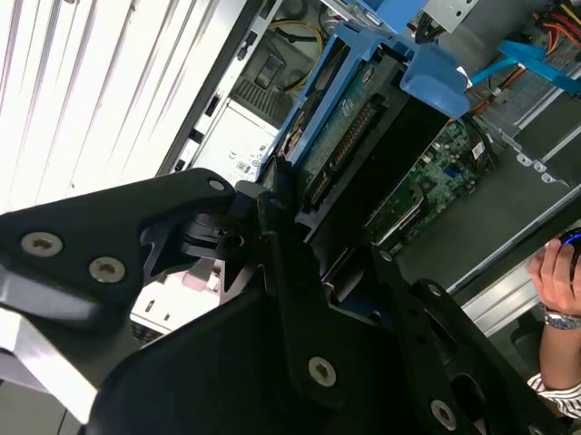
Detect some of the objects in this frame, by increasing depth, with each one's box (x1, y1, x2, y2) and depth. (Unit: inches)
green circuit board: [297, 60, 380, 198], 4.8 in
green circuit board: [366, 121, 484, 254], 19.1 in
silver wristwatch: [545, 307, 581, 330], 24.0 in

